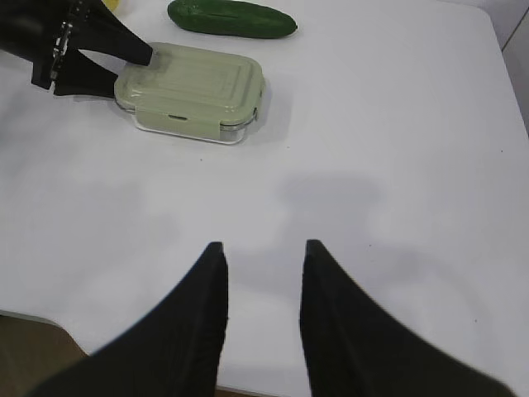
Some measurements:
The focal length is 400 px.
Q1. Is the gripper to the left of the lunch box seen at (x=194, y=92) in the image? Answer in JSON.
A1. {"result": false}

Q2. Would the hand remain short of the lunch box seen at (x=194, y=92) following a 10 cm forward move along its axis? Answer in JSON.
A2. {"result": true}

